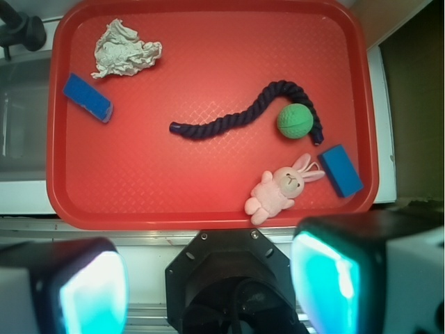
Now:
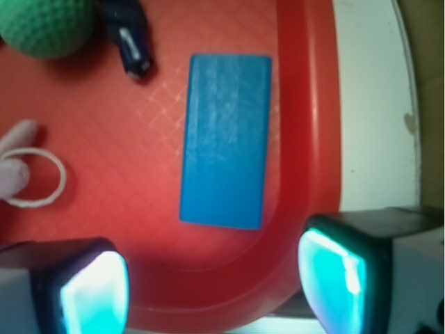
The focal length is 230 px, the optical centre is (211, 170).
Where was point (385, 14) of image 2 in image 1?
[382, 125]
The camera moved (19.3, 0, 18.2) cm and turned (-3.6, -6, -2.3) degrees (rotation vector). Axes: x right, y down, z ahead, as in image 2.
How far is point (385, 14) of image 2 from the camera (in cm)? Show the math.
In image 1: (382, 125)
Lens distortion: too large to triangulate
Estimated depth ≈ 9.2 cm
